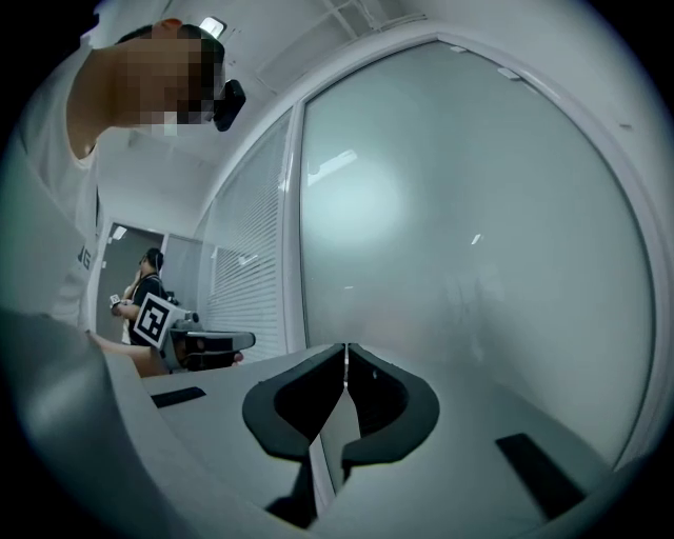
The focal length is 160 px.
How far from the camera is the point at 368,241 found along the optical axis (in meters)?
0.35

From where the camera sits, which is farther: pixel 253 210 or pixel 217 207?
pixel 217 207

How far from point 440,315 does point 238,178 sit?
1.31 meters

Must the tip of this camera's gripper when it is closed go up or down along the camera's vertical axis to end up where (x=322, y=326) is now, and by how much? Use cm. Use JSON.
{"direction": "down", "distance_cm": 9.7}

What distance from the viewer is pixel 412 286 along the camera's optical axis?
28.5cm

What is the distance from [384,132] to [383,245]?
35.4 cm

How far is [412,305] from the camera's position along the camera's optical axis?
279 millimetres

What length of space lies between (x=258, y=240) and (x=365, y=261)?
43.4 cm

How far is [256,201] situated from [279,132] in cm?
47.1

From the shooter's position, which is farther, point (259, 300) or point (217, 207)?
point (217, 207)

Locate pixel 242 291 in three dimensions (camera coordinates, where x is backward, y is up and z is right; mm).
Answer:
(-580, -98, -392)

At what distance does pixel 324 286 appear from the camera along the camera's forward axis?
39.5cm

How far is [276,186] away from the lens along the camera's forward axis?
1.847 ft

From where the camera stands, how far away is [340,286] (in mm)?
371

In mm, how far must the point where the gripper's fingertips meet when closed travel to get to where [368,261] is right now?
256

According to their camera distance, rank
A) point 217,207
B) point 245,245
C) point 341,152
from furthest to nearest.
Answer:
point 217,207 → point 245,245 → point 341,152

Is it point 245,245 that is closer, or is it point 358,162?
point 358,162

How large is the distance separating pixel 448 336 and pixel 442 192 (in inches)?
10.94

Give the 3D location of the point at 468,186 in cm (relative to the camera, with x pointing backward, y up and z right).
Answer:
(-24.7, 15.9, 25.4)

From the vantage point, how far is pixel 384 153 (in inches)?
14.30

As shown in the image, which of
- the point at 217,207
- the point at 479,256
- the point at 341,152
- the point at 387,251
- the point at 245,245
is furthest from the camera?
the point at 217,207

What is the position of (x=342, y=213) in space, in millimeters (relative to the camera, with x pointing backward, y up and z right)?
(-403, 140, 7)

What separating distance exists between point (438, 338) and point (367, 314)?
0.15 metres

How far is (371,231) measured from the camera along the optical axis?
13.83 inches

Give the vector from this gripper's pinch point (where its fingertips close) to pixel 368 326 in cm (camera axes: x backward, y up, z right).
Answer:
(-21.3, -7.3, 6.6)

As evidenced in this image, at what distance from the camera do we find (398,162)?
1.112ft

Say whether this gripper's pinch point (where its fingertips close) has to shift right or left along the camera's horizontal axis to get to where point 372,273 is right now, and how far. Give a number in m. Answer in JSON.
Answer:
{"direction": "right", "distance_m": 0.075}
